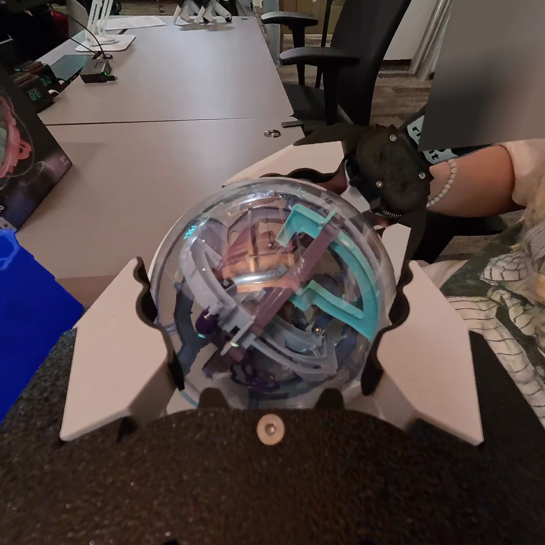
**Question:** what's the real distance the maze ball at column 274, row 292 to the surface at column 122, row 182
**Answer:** Approx. 39.0 cm

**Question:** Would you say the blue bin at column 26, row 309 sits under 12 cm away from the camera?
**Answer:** No

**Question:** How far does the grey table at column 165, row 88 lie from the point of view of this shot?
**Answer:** Approx. 60.5 cm

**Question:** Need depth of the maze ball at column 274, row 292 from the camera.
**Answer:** Approx. 10.8 cm

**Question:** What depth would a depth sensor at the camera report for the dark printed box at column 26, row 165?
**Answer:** Approx. 31.7 cm

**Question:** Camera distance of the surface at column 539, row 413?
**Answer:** Approx. 17.5 cm

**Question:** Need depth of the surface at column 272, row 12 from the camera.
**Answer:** Approx. 98.2 cm

